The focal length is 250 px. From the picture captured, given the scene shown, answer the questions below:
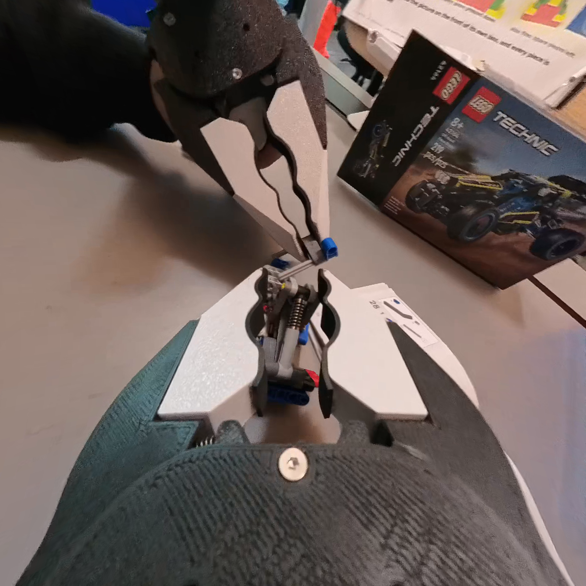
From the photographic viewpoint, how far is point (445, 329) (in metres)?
0.247

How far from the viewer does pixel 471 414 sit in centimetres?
6.3

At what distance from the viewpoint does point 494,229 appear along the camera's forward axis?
0.266m

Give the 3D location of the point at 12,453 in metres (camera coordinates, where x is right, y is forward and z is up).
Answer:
(-0.128, 0.112, -0.074)

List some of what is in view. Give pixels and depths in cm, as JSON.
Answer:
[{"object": "grey-and-blue brick assembly", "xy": [285, 342], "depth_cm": 13.4}, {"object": "grey table", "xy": [95, 285], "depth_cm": 16.0}]

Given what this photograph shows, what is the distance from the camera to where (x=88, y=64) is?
173 millimetres

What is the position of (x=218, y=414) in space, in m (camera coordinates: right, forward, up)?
(-0.019, 0.064, -0.031)

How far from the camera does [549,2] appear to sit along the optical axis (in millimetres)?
248

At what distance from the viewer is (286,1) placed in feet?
10.662

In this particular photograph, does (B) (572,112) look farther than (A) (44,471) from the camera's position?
Yes

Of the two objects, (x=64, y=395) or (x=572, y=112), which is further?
(x=572, y=112)

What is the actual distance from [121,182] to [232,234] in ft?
0.327

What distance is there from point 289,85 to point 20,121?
0.231 meters

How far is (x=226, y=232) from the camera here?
217 millimetres

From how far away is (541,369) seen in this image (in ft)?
0.867

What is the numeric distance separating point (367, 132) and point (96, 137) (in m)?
0.264

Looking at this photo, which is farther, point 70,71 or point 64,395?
point 70,71

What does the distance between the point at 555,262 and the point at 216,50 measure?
0.361 m
